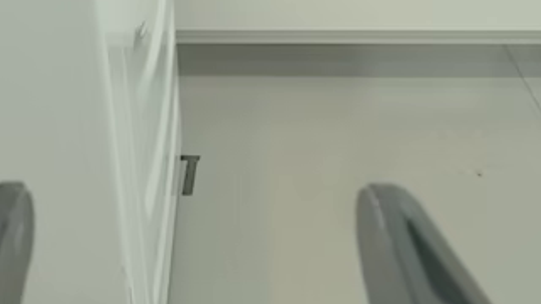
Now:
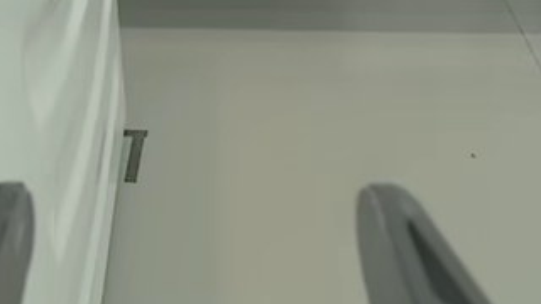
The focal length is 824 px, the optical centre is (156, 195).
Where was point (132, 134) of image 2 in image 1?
[187, 158]
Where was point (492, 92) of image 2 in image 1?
[497, 123]
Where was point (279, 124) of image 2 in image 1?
[313, 150]
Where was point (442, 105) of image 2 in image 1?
[453, 134]
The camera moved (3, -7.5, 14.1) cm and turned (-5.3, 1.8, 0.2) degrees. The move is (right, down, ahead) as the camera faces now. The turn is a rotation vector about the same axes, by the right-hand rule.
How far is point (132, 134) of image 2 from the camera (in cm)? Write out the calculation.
Match in image 1: (187, 158)
Lens distortion: small
Without the rotation = (187, 158) rotated by (5.3, -1.8, -0.2) degrees = (161, 81)
Parallax in y = 81 − 134 = -53 px
Pixels from centre = 81 − 195 = -114 px
Depth = (focal length × move down − pixels from centre × move ahead) / parallax = (824 × (-7.5) − (-114) × 14.1) / (-53) = (-6180 − (-1607.4)) / (-53) = -4572.6 / (-53) = 86.3 cm
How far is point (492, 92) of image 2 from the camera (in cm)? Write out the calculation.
Match in image 1: (497, 123)
Lens distortion: small
Without the rotation = (497, 123) rotated by (5.3, -1.8, -0.2) degrees = (471, 46)
Parallax in y = 46 − 92 = -46 px
Pixels from centre = 46 − 195 = -149 px
Depth = (focal length × move down − pixels from centre × move ahead) / parallax = (824 × (-7.5) − (-149) × 14.1) / (-46) = (-6180 − (-2100.9)) / (-46) = -4079.1 / (-46) = 88.7 cm
